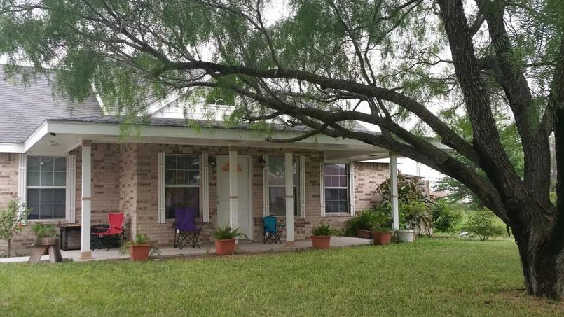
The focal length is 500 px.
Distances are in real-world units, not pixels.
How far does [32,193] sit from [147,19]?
7.53 meters

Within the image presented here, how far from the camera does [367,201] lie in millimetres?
15507

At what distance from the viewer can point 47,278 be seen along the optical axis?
7106mm

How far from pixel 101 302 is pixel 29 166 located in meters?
6.69

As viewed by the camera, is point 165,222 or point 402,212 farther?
point 402,212

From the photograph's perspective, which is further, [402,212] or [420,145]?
[402,212]

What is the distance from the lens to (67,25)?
15.3 ft

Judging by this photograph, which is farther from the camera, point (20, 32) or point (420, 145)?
point (420, 145)

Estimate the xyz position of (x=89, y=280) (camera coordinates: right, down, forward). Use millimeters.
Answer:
(-2717, 1728, 6910)

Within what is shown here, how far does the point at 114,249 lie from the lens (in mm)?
10505

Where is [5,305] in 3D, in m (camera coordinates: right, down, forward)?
(-3.14, 1.67, 5.53)

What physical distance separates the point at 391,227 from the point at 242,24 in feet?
27.6

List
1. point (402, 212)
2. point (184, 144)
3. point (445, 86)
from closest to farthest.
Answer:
point (445, 86) → point (184, 144) → point (402, 212)

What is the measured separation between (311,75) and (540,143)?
269cm

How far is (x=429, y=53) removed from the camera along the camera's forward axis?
22.8 feet

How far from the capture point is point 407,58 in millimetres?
6971

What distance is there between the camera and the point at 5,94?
498 inches

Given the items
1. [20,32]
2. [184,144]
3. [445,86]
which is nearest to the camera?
[20,32]

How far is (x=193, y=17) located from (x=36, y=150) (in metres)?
7.34

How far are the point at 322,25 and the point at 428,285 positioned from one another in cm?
372

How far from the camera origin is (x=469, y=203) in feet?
64.7

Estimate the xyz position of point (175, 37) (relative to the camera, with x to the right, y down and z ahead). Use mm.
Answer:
(-1142, -1299, 5271)

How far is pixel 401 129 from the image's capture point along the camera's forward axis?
6.00 metres
